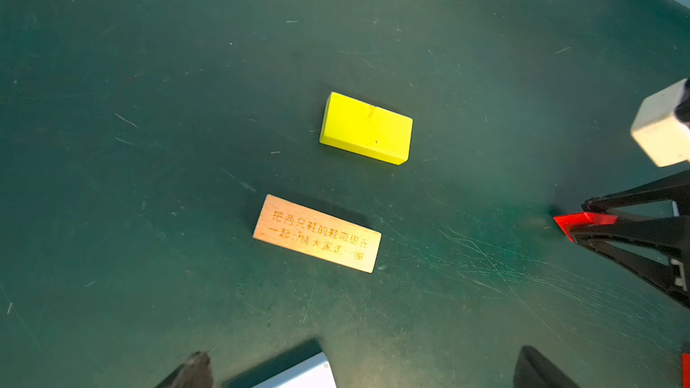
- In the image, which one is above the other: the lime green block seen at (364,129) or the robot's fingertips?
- the lime green block seen at (364,129)
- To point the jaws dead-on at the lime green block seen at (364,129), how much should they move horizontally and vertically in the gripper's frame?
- 0.001 metres left; 0.021 metres up
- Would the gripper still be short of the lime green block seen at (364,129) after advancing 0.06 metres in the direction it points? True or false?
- true
